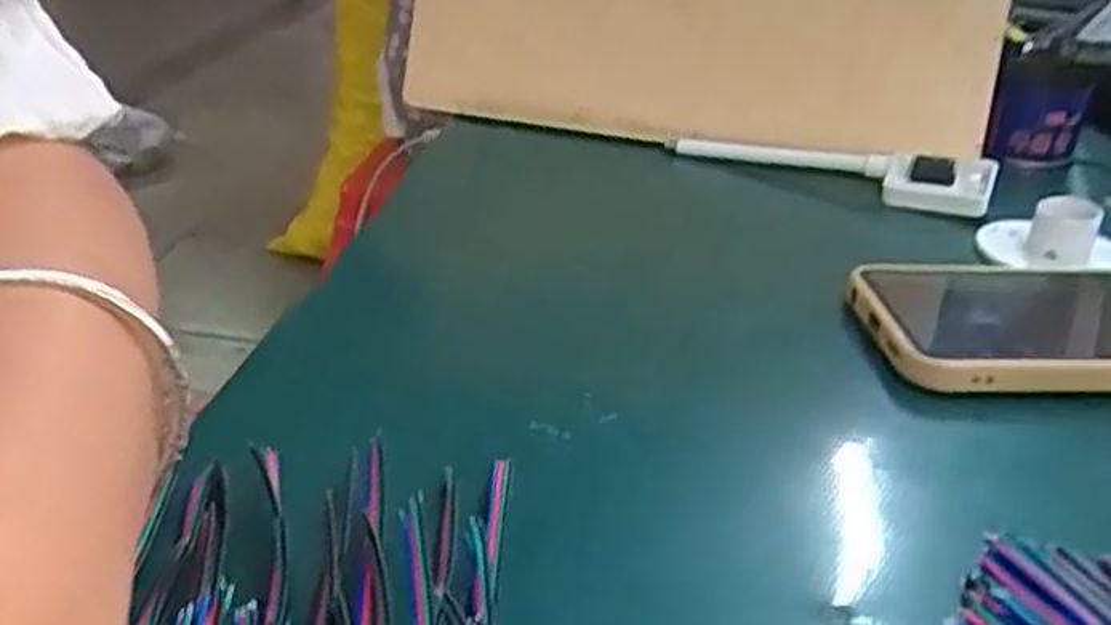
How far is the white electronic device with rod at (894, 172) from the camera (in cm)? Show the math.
Endpoints: (674, 152), (997, 174)
Real size ≈ 16.0 cm
Size in pixels = sqrt((997 - 674)^2 + (174 - 152)^2) = 324 px
Focal length ≈ 1100 px
Distance from the camera = focal length * real size / size in pixels = 1100 * 16.0 / 324 = 54.3 cm
